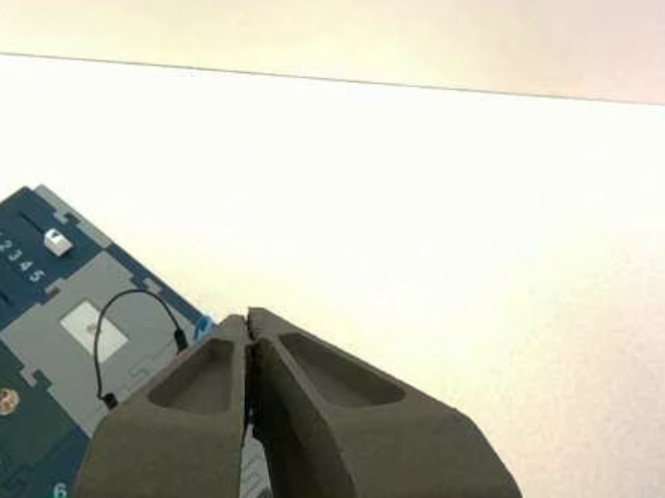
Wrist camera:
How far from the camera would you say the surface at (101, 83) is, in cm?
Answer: Its depth is about 72.6 centimeters.
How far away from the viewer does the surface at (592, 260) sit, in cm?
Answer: Its depth is about 58.1 centimeters.
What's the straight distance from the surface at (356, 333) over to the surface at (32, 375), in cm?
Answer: About 25.2 centimeters, straight-line.
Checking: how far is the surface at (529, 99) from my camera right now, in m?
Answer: 0.708 meters from the camera.
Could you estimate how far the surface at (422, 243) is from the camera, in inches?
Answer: Around 23.2 inches.
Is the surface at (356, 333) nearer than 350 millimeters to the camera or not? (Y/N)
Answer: N.
